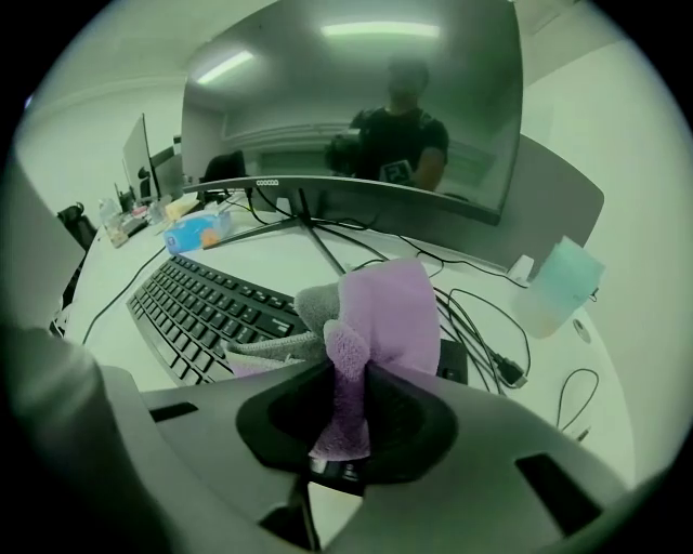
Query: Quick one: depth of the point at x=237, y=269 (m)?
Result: Around 0.245 m.
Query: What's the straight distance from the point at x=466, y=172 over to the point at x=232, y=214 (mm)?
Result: Just about 567 mm.
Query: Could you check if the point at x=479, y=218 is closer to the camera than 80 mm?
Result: No
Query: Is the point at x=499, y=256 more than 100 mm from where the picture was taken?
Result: Yes
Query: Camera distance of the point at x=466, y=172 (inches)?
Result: It's 5.7 in away.
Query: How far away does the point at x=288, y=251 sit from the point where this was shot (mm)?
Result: I'd say 286 mm.
